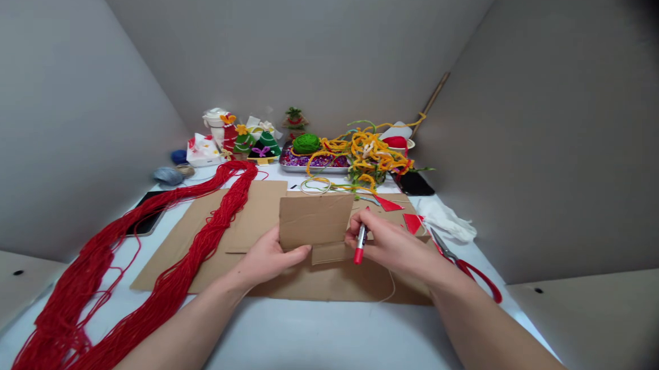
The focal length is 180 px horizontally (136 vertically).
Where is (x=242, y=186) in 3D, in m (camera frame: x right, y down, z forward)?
(-0.228, 0.006, 0.431)

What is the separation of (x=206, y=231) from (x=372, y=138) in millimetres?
477

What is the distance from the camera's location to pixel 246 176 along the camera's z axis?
47.6cm

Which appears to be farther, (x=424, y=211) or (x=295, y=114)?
(x=295, y=114)

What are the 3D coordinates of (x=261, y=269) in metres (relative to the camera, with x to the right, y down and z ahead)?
(-0.086, 0.143, 0.210)

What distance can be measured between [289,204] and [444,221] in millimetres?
375

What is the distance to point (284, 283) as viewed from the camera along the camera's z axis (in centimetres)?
28.6

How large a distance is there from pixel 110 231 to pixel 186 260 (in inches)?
8.48

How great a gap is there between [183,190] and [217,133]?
261mm

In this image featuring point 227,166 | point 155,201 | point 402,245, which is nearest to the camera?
point 402,245

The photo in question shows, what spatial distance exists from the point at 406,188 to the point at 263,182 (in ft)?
1.30

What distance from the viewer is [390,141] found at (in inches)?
22.38

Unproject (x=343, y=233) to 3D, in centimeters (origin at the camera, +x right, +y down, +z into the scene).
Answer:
(1.9, 10.0, 27.7)

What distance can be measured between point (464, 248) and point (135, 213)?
70.0 centimetres

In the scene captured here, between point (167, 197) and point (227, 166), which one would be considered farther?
point (227, 166)

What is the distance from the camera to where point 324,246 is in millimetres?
270

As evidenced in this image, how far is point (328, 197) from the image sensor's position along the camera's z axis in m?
0.23

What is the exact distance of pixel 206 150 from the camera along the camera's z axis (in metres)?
0.50

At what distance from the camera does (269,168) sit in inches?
21.12

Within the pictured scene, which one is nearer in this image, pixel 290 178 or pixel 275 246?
pixel 275 246

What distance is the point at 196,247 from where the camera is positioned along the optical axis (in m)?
0.28

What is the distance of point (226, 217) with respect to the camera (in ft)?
1.14

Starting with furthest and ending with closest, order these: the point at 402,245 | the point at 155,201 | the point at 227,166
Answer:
the point at 227,166
the point at 155,201
the point at 402,245
